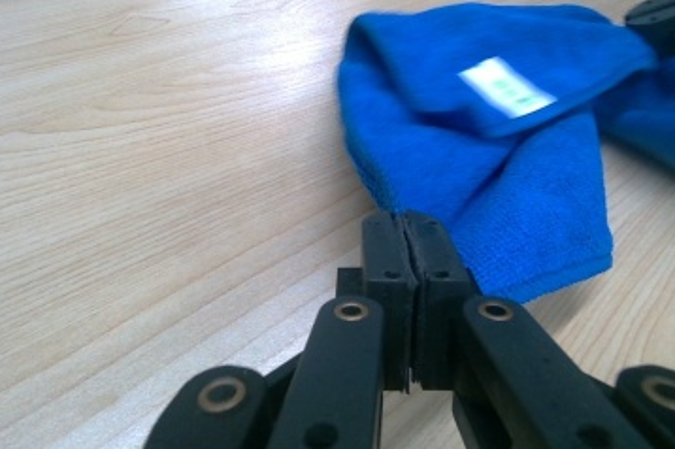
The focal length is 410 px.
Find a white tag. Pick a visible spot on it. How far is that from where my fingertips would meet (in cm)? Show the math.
Where the fingertips would meet: pixel (391, 249), depth ≈ 11.4 cm
White tag: pixel (508, 91), depth ≈ 17.8 cm
Forward = object depth − fingertip depth = 17.8 − 11.4 = 6.4 cm
Right of the fingertips ≈ 5.6 cm
Down from the fingertips ≈ -6.5 cm
Distance = √(forward² + right² + down²) = √(6.4² + 5.6² + (-6.5)²) = 10.7 cm
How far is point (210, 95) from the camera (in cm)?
19.8
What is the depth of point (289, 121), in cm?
19.5
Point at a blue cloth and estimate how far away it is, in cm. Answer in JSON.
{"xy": [485, 166], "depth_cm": 16.6}
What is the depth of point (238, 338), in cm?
13.7
